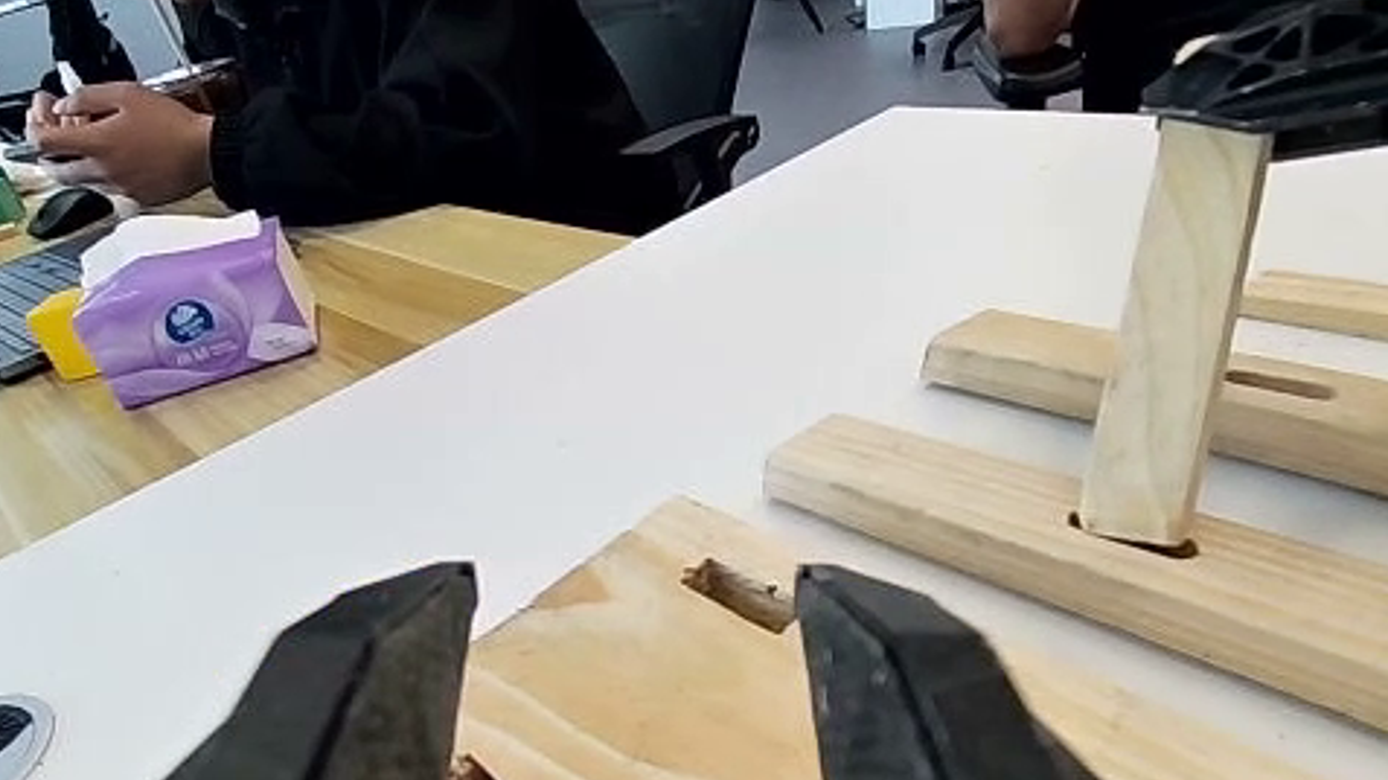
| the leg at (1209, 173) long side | 10.2 cm. |
